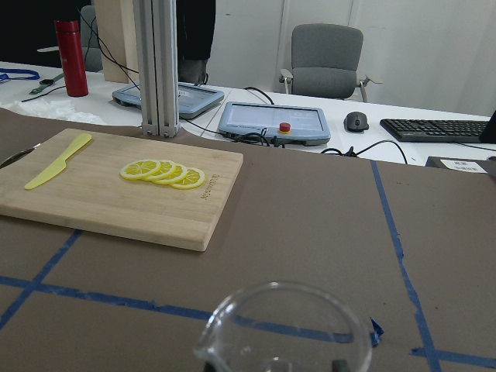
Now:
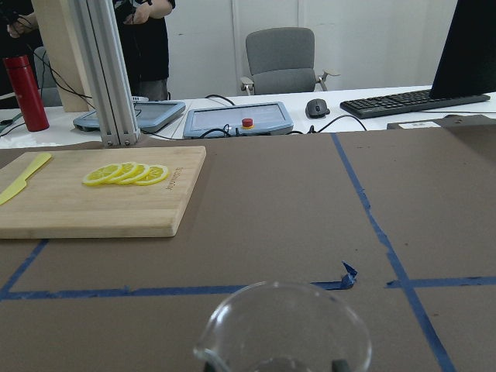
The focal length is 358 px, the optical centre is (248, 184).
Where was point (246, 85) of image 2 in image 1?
[285, 78]
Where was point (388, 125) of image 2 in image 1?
[429, 158]
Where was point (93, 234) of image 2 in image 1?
[126, 234]
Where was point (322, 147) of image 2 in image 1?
[360, 176]
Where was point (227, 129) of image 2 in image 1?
[264, 132]
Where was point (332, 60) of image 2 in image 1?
[377, 65]
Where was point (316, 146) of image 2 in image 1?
[354, 173]
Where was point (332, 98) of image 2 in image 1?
[373, 112]
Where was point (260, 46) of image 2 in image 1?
[306, 40]
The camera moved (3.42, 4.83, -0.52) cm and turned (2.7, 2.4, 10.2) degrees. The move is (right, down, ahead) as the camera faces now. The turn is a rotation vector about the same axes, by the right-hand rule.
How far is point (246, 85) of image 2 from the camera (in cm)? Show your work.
In image 1: (285, 78)
Lens distortion: small
Corrected for the turn = (285, 78) rotated by (-2.7, -2.4, -10.2) degrees = (252, 93)
Shift in y = 93 - 85 = 8 px, too small to triangulate
Estimated depth: about 214.5 cm
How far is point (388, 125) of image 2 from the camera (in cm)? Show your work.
In image 1: (429, 158)
Lens distortion: small
Corrected for the turn = (429, 158) rotated by (-2.7, -2.4, -10.2) degrees = (404, 146)
Shift in y = 146 - 125 = 21 px
Pixels from centre = 146 - 184 = -38 px
Depth = (focal length * move down - pixels from centre * move ahead) / shift = (358 * 4.83 - (-38) * (-0.52)) / 21 = (1729.14 - 19.76) / 21 = 1709.38 / 21 = 81.4 cm
